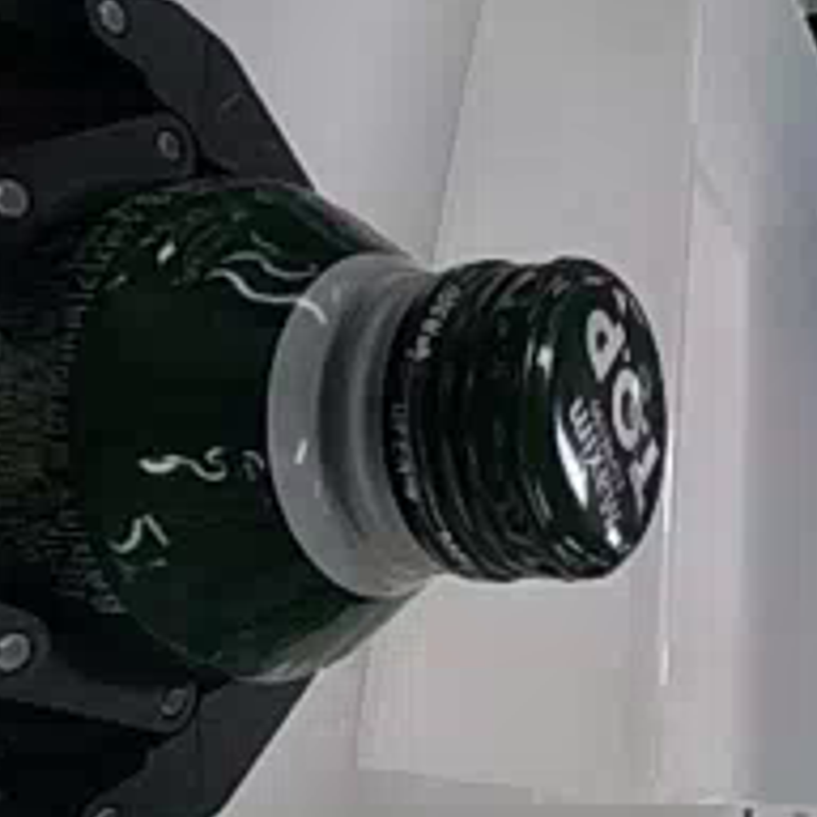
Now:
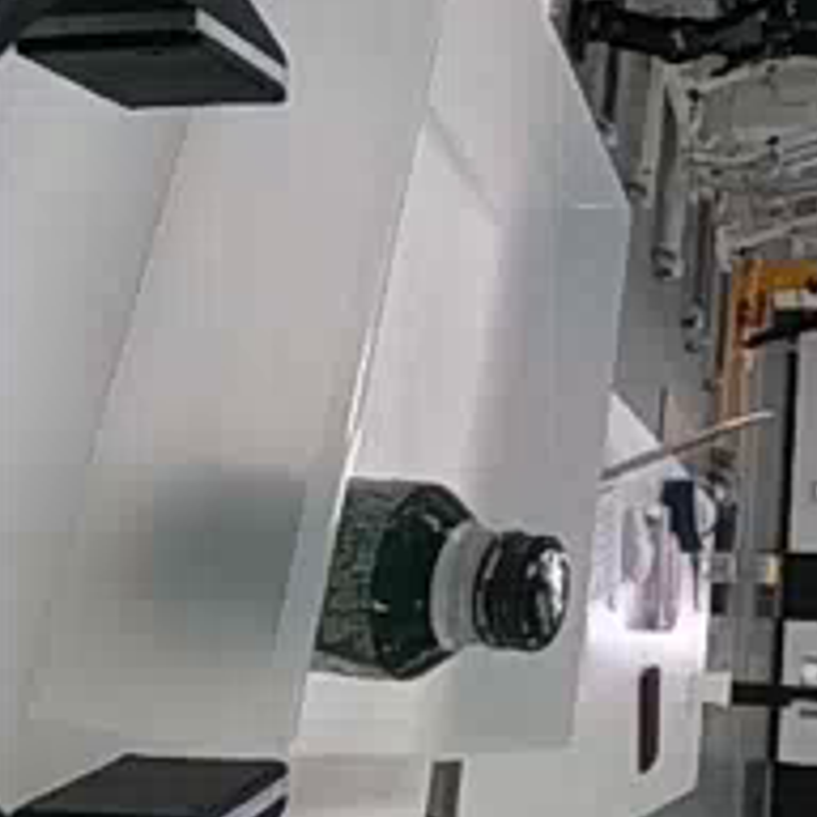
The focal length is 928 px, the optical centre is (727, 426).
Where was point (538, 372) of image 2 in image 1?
[804, 395]
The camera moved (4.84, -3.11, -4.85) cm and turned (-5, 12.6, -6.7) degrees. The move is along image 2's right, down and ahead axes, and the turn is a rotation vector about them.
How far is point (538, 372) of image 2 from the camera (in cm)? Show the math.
Same point in image 1: (804, 395)
Lens distortion: small
Without the rotation = (804, 395) rotated by (5, -12.6, 6.7) degrees = (607, 310)
Disparity in x = 607 − 538 = 69 px
Pixels from centre = 607 − 727 = -120 px
Depth = (focal length × move right − pixels from centre × move ahead) ÷ disparity = (928 × 4.84 − (-120) × (-4.85)) ÷ 69 = (4491.52 − 582) ÷ 69 = 3909.52 ÷ 69 = 56.7 cm
